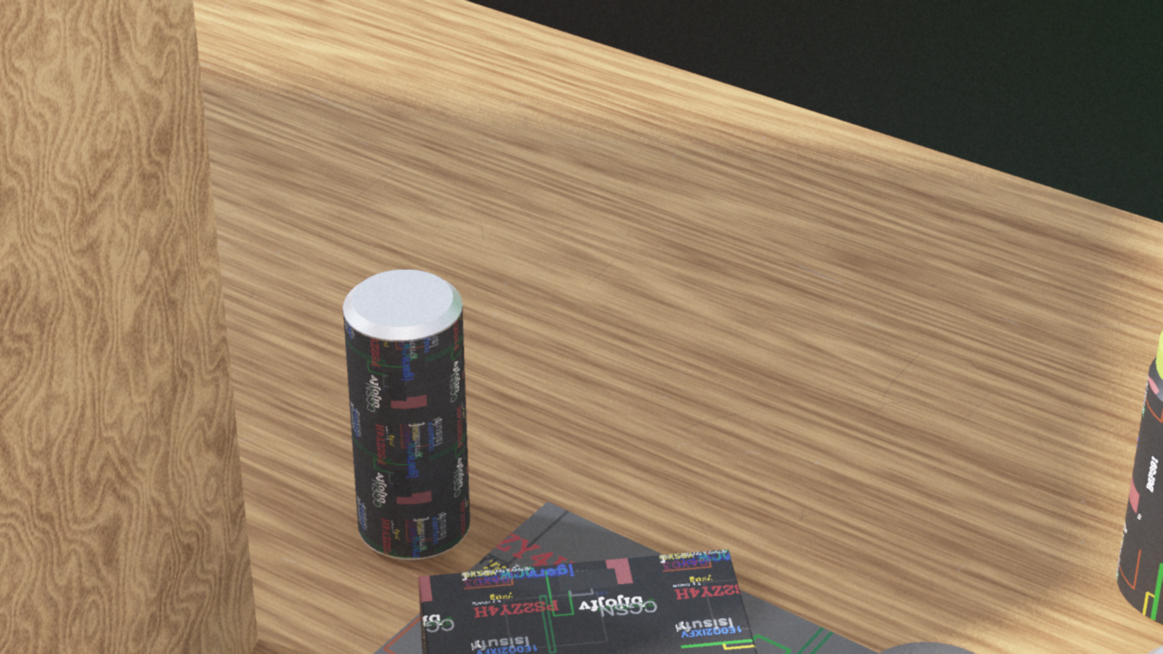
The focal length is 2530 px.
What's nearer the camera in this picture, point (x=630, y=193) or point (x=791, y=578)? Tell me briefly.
Point (x=791, y=578) is closest.
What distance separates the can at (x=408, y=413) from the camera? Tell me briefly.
Maybe 1126 mm.
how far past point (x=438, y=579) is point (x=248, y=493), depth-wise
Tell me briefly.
165 mm.
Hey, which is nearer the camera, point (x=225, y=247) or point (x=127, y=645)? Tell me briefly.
Point (x=127, y=645) is closest.
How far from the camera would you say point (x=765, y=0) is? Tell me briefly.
Looks like 3124 mm.
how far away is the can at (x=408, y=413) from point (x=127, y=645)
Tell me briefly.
They're about 201 mm apart.
